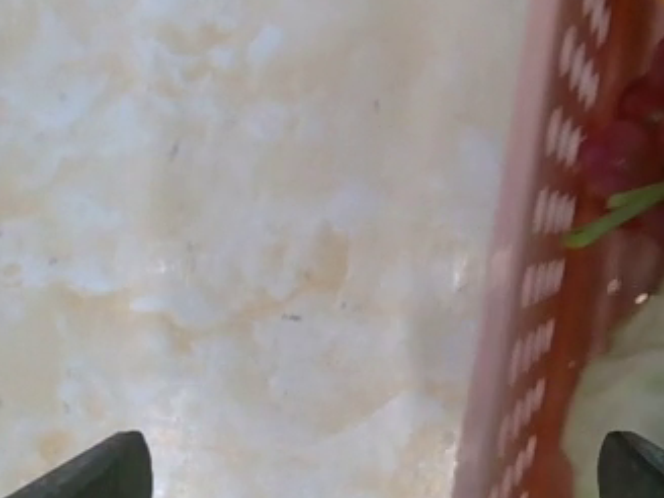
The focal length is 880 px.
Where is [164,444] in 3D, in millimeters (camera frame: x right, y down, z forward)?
(-52, 62, 275)

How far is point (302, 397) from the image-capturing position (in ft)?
0.85

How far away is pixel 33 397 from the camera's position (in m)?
0.29

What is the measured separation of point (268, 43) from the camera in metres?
0.26

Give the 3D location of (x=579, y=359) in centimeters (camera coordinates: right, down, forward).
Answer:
(6.5, 2.9, 22.3)

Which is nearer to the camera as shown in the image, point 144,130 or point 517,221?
point 517,221

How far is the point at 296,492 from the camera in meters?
0.26

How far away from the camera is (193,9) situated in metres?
0.27

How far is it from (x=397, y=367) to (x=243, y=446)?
5.5 centimetres

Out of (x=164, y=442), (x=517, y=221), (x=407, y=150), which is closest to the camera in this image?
(x=517, y=221)

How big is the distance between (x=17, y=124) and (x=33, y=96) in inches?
0.42

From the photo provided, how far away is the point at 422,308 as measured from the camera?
0.25 metres

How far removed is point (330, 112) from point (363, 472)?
10.5cm

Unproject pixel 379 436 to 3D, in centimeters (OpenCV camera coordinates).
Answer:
(1.4, 5.5, 25.1)

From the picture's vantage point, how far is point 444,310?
0.24 meters

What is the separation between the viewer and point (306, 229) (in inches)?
10.15

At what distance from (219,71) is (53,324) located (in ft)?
0.32

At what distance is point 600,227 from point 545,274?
1.5cm

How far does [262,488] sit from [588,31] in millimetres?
162

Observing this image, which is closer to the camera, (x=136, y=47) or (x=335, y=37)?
(x=335, y=37)

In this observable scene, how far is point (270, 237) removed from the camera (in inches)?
10.30

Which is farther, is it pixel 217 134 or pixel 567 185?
pixel 217 134

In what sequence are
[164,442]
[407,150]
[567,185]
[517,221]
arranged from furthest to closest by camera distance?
1. [164,442]
2. [407,150]
3. [567,185]
4. [517,221]
